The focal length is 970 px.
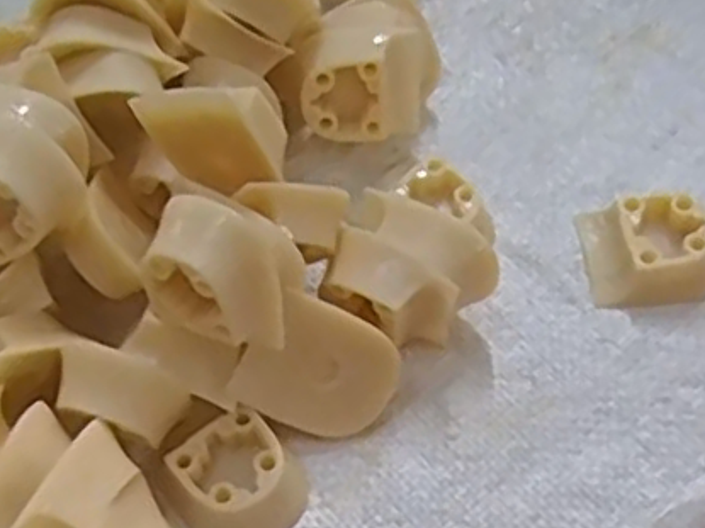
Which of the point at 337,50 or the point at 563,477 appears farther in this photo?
the point at 337,50

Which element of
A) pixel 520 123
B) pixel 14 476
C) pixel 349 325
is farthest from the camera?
pixel 520 123

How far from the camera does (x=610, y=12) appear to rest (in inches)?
15.74

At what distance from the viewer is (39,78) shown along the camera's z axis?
286 mm

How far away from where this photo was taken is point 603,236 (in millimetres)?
332

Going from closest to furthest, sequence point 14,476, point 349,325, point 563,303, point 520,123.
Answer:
point 14,476
point 349,325
point 563,303
point 520,123

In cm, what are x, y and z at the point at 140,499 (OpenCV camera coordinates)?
(-5.8, 6.4, 25.9)

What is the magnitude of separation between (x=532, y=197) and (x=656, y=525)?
12.3 centimetres

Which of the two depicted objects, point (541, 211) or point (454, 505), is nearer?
point (454, 505)

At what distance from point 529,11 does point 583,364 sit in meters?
0.157

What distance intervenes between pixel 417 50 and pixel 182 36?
8.1 centimetres

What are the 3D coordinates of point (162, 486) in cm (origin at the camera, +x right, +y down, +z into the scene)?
(-5.7, 6.7, 28.8)

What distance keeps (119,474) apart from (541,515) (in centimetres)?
12.5

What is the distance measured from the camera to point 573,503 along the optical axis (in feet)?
0.958

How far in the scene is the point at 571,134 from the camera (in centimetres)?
36.8

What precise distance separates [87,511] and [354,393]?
0.089 metres

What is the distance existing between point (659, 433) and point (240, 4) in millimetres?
191

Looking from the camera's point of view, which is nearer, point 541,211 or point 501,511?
point 501,511

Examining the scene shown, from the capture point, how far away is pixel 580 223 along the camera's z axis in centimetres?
34.4

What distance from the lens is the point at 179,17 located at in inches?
12.99

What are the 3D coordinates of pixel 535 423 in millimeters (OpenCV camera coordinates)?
(57, 50, 306)

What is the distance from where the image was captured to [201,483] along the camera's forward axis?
0.928 feet

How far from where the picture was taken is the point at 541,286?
333 mm
